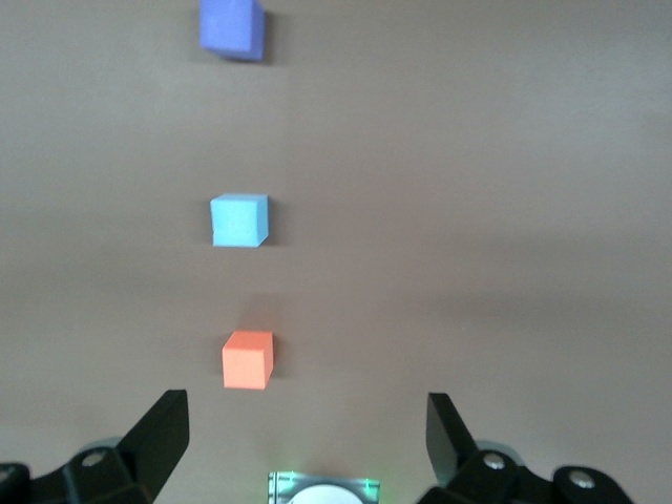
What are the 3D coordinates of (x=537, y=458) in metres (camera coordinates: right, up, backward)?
(0.335, -0.345, -0.679)

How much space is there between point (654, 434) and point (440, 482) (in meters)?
0.743

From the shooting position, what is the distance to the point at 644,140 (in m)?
0.534

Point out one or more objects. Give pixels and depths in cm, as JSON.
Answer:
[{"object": "orange block", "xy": [248, 359], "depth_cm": 58.7}, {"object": "blue block", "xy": [239, 221], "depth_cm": 52.3}, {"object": "purple block", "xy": [232, 28], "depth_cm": 46.5}]

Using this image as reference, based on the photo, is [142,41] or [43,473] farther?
[43,473]

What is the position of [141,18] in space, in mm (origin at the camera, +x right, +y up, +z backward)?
(-255, 304, -520)

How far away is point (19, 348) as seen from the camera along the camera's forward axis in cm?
66.3

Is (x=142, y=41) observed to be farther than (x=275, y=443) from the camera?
No

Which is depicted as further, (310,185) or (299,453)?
(299,453)

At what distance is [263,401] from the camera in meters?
0.672

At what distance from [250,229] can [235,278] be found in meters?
0.120

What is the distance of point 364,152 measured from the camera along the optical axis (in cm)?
55.5

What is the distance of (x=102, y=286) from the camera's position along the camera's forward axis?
626 mm

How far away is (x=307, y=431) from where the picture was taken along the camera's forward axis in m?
0.684

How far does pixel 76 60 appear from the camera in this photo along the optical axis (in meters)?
0.537

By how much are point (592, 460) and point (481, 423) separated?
0.666 ft

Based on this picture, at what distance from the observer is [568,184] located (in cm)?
55.4

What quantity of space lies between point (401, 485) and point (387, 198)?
50.4cm
